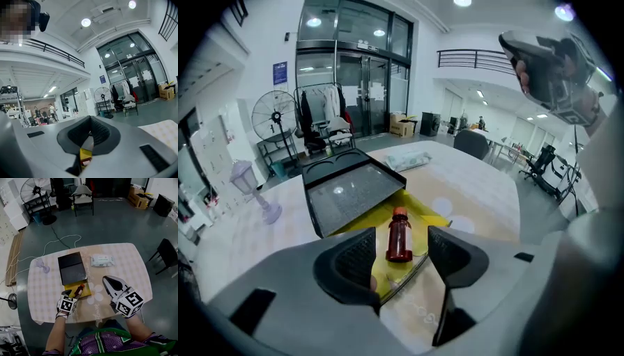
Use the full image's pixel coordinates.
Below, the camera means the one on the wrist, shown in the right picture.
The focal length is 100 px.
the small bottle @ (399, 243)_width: 4 centimeters
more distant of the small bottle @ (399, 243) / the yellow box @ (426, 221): the yellow box
